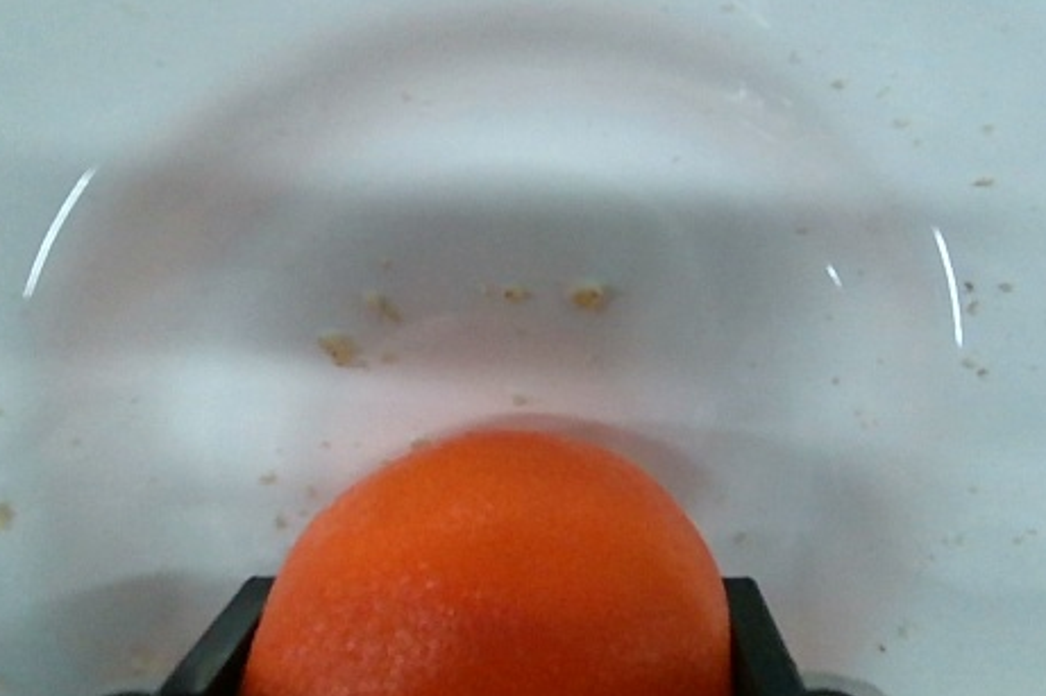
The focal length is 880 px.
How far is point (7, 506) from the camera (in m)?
0.149
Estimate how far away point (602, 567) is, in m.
0.122
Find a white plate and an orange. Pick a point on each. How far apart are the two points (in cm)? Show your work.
White plate: at (364, 35), depth ≈ 13.2 cm
Orange: at (495, 631), depth ≈ 11.4 cm
Gap in the image plane ≈ 8.5 cm
Depth gap = 13.2 - 11.4 = 1.8 cm
Distance = √(gap in the image plane² + depth gap²) = √(8.5² + 1.8²) = 8.7 cm
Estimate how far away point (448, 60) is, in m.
0.133
